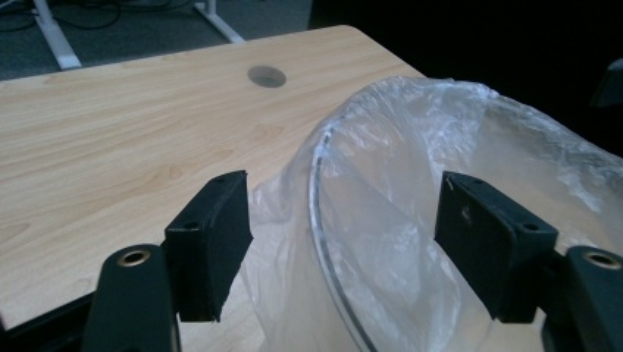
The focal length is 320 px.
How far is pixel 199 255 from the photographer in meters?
0.072

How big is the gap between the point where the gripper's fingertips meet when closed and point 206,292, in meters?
0.056

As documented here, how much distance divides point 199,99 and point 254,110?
62 mm

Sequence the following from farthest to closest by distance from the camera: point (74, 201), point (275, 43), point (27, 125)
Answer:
point (275, 43) > point (27, 125) > point (74, 201)

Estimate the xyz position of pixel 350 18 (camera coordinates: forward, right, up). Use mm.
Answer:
(1189, 150, 592)

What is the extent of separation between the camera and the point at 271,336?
0.699ft

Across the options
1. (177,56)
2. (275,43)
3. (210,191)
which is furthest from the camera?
(275,43)

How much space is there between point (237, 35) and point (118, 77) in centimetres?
149.9

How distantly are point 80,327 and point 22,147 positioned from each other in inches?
11.11

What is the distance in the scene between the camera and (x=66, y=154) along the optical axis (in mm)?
267

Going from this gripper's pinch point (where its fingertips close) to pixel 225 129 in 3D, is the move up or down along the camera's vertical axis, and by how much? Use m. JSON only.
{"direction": "up", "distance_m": 0.055}

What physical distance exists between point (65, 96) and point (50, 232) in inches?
6.19

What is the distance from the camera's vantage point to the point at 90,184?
0.837ft

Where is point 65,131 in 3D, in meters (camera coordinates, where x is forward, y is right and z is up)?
(0.283, -0.220, 0.040)

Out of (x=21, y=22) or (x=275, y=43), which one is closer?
(x=275, y=43)

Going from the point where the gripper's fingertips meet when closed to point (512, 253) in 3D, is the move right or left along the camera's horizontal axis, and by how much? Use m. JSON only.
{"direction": "right", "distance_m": 0.029}

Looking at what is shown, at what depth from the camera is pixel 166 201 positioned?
261 millimetres

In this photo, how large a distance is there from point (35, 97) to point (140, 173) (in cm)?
13.9

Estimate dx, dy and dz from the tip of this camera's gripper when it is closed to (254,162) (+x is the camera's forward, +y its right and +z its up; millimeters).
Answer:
(200, -65, 20)

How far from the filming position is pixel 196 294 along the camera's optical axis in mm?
75

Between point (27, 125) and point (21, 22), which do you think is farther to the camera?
point (21, 22)

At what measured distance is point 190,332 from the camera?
8.09 inches

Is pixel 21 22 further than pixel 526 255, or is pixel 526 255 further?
pixel 21 22

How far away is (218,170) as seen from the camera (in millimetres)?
295

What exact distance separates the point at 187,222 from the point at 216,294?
20 millimetres

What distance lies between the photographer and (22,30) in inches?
53.49

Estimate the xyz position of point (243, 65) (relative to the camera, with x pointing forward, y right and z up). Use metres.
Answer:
(0.417, -0.088, 0.145)
